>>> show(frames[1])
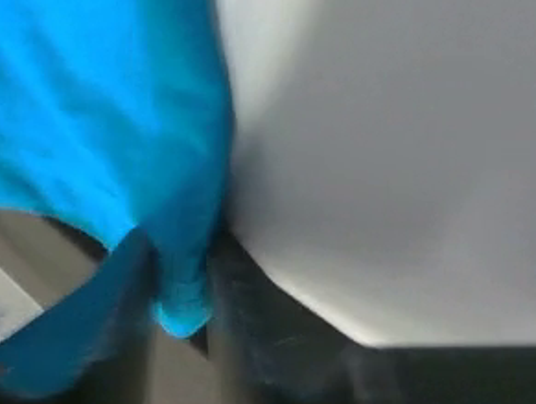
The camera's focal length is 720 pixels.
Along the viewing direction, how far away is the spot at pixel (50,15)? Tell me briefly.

Maybe 5.2 inches.

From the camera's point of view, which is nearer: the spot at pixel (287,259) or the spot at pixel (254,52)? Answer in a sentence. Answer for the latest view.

It's the spot at pixel (254,52).

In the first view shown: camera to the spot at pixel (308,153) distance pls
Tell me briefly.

Roughly 5.0 inches from the viewpoint.

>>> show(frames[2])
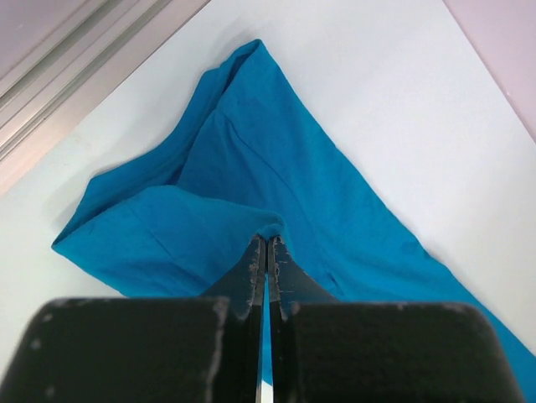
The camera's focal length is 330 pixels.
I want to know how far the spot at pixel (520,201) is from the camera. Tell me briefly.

Depth: 16.3 inches.

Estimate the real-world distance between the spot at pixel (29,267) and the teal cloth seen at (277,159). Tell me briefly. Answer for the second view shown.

Close to 8.9 inches.

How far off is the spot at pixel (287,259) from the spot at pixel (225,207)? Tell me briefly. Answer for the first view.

Roughly 0.7 inches.

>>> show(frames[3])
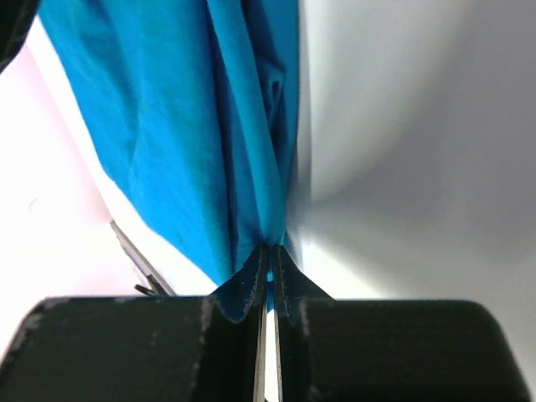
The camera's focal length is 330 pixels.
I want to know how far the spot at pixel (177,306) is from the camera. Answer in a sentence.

That's 1.4 inches.

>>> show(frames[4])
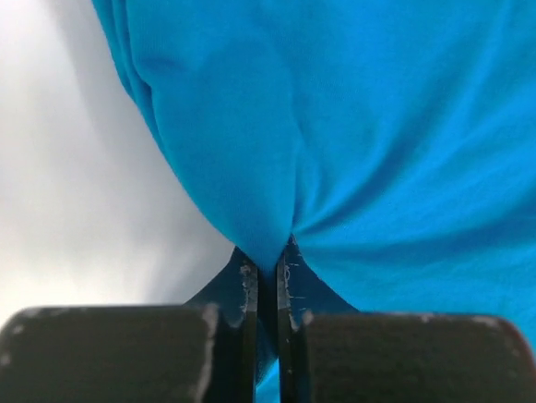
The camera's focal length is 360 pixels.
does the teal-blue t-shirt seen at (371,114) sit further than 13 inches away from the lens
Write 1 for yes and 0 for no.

0

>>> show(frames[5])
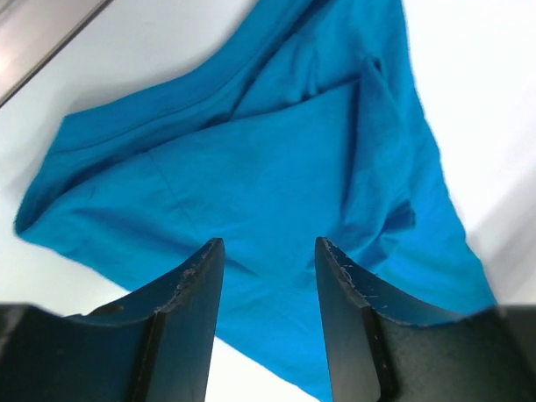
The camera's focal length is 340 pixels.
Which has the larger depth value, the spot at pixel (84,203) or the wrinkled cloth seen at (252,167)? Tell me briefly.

Looks like the wrinkled cloth seen at (252,167).

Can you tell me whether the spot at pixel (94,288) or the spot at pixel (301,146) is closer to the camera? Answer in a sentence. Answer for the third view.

The spot at pixel (301,146) is closer.

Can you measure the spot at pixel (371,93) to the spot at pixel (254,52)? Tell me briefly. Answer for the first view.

Around 0.9 inches.

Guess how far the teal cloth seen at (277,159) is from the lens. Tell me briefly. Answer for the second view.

Maybe 12.2 inches.

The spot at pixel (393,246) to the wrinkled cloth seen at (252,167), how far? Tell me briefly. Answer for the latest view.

Looks like 5.5 inches.

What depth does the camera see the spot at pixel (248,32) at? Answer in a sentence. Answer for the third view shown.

I'd say 4.7 inches.

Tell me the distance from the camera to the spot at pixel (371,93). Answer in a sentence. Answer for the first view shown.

It's about 4.2 inches away.

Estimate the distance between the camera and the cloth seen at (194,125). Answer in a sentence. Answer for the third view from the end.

I'd estimate 5.9 inches.

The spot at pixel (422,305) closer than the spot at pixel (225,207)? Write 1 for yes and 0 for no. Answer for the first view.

1

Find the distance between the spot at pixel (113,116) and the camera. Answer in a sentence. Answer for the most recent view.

It's roughly 6.7 inches from the lens.

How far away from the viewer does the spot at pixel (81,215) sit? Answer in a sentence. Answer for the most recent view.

It's roughly 6.7 inches from the lens.

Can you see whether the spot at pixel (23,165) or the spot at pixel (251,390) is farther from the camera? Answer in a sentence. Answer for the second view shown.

The spot at pixel (23,165) is more distant.

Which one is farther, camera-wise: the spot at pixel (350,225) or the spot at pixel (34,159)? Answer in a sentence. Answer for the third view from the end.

The spot at pixel (34,159) is the farther one.

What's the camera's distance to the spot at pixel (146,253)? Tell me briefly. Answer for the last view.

About 7.8 inches.

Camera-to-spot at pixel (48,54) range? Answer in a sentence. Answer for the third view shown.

I'd say 17.9 inches.

